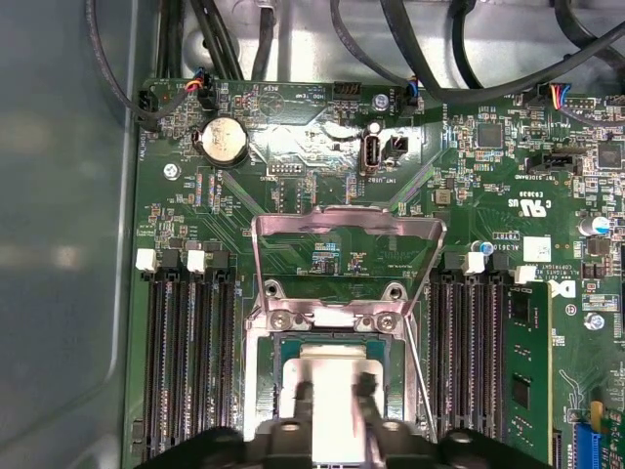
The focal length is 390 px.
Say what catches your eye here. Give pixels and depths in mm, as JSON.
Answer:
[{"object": "cpu", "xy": [332, 363], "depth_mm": 161}, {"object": "open socket", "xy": [255, 357], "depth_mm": 170}]

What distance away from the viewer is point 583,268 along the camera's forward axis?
0.18m

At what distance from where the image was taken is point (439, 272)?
0.17 m

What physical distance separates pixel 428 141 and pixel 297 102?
0.209ft

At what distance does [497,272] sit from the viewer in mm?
164

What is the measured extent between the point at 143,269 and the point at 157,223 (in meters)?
0.03

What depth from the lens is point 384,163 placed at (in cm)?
17.9

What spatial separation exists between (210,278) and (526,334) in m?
0.13

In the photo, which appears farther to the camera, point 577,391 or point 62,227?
point 577,391

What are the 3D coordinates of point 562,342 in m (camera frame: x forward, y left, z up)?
(0.177, -0.116, -0.047)

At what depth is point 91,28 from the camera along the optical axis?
13.6 centimetres

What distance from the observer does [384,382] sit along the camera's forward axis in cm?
16.8

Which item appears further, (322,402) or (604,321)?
(604,321)

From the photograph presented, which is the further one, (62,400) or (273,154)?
(273,154)

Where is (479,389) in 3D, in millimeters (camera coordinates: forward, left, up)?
(171, -75, -66)

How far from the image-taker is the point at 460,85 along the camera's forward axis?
7.66 inches

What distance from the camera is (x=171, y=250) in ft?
0.52

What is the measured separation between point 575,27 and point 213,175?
0.18m
